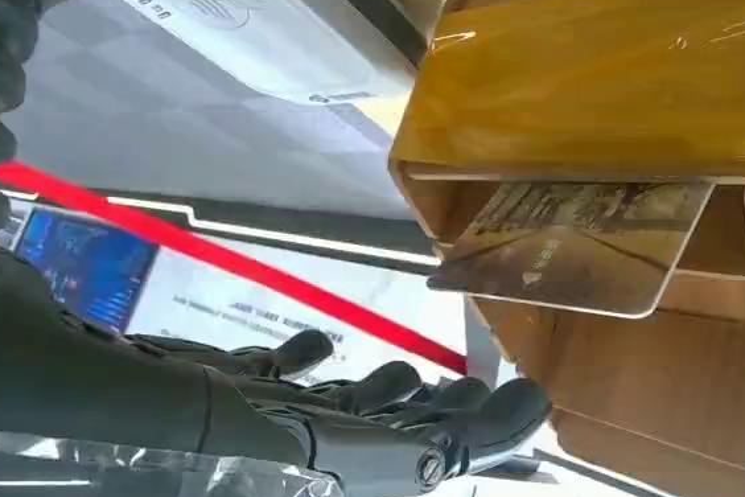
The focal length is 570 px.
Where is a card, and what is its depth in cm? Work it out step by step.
Location: (573, 247)
Endpoints: (445, 249), (683, 249)
Span in the image = 683 - 445 = 238 px
True span ≈ 5.5 cm
Depth = focal length × true span / span in the image = 570 × 5.5 / 238 = 13.2 cm
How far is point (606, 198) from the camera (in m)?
0.133
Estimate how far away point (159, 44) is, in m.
2.339
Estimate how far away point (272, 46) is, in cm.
20.9
